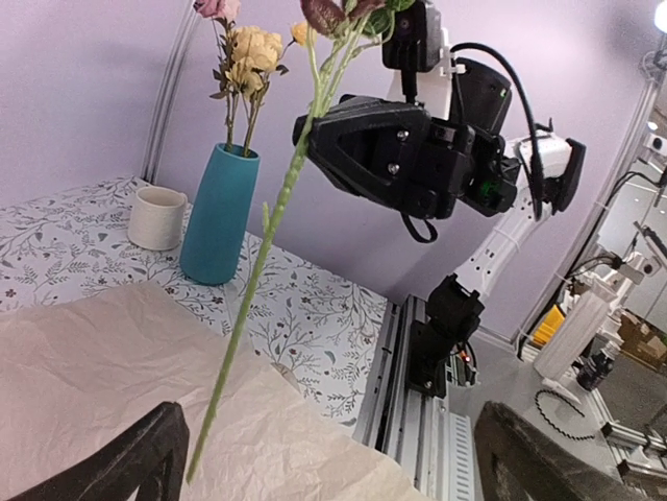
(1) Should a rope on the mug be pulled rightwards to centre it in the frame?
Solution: yes
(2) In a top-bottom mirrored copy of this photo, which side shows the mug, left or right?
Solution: left
